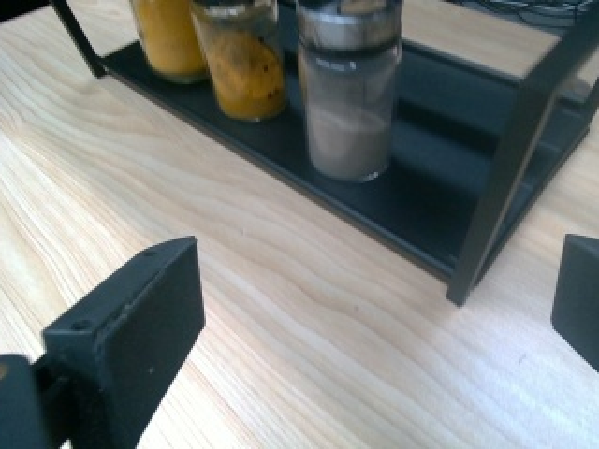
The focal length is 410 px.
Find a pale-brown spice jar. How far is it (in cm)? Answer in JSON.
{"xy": [349, 88], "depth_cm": 22.5}
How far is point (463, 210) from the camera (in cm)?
25.9
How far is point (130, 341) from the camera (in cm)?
6.4
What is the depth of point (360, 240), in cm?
26.3
